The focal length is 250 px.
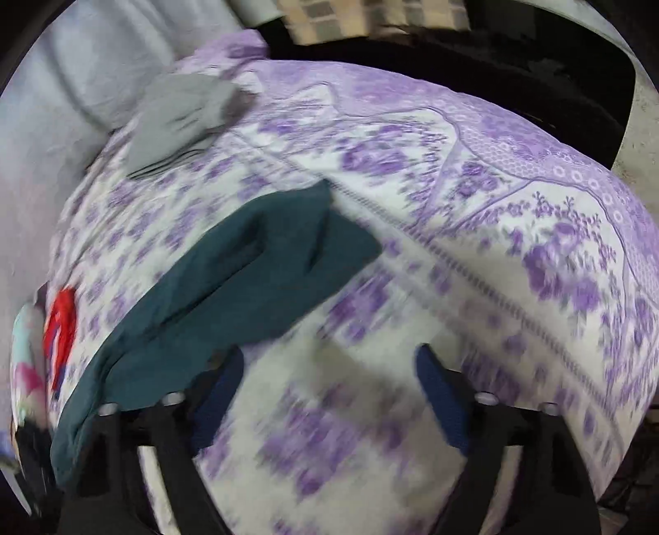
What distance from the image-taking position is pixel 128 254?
311 millimetres

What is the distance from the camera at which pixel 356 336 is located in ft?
0.518

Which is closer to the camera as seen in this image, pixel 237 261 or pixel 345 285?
pixel 345 285

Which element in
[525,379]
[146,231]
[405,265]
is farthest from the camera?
[146,231]

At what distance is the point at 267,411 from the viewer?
15.2cm

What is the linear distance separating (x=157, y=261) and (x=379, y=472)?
1.057 feet

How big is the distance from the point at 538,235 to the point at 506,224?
2.8cm

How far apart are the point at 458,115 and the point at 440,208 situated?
13.9 centimetres

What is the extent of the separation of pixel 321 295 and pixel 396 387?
0.266 feet

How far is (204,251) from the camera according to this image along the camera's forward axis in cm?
20.1

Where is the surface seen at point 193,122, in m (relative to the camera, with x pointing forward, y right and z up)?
(0.328, -0.237, 0.273)

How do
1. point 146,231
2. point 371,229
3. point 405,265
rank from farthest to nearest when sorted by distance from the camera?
point 146,231
point 371,229
point 405,265

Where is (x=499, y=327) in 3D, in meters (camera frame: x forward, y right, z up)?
(0.128, 0.102, -0.029)

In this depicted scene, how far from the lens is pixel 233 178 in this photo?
0.942 feet

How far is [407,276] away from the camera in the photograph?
0.535 feet

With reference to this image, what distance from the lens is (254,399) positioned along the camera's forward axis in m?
0.159

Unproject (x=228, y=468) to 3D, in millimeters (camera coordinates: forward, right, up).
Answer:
(136, -74, -137)

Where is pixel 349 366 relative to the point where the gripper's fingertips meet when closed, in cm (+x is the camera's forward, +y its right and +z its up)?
(2.1, 1.0, -1.6)

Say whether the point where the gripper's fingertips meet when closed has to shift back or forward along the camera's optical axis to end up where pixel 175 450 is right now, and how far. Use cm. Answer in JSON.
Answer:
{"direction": "back", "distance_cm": 8.2}

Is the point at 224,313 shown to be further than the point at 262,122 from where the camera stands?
No

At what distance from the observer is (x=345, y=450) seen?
0.126 meters

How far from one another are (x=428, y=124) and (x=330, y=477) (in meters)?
0.314

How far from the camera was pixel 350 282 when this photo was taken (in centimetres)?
17.6

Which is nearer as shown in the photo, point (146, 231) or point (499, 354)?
point (499, 354)

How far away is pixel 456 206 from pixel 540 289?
8.9 centimetres

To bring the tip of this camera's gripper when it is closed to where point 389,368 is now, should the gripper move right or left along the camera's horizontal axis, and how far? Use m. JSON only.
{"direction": "right", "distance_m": 0.034}

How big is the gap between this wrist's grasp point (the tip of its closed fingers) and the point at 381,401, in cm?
4.4
